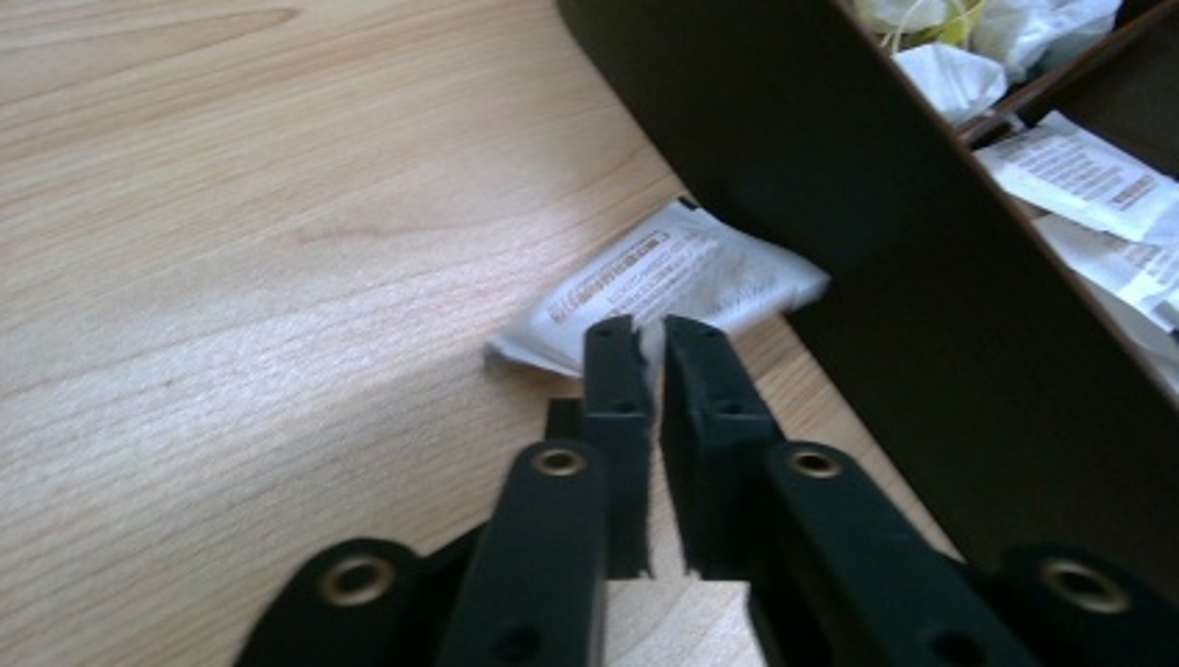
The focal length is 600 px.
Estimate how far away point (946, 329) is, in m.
0.12
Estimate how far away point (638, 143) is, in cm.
16.4
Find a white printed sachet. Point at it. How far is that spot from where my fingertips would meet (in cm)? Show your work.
Where the fingertips would meet: at (644, 368), depth ≈ 11.2 cm
White printed sachet: at (685, 268), depth ≈ 13.2 cm
Forward = object depth − fingertip depth = 13.2 − 11.2 = 2.0 cm
Right of the fingertips ≈ 1.1 cm
Down from the fingertips ≈ -2.1 cm
Distance = √(forward² + right² + down²) = √(2.0² + 1.1² + (-2.1)²) = 3.1 cm
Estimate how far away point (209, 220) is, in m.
0.13
